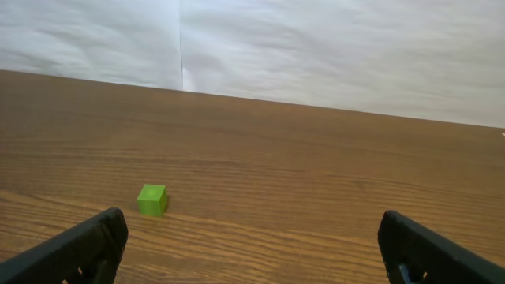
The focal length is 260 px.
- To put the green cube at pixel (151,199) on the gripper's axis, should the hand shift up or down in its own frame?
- Down.
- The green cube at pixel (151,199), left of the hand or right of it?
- Left.
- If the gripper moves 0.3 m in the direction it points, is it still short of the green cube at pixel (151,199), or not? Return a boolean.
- False
